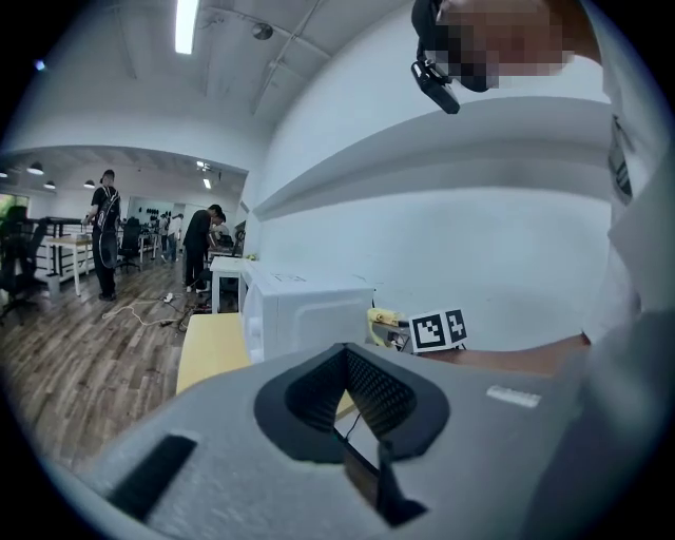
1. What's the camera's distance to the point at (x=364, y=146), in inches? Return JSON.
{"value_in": 20.0}
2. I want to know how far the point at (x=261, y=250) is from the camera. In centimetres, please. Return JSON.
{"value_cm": 206.0}
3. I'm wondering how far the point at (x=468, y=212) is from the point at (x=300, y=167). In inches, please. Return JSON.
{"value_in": 36.3}
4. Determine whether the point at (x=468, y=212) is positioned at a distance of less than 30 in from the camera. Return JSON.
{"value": true}
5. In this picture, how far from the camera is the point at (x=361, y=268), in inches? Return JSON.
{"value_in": 26.2}
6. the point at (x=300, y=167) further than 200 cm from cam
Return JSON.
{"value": false}
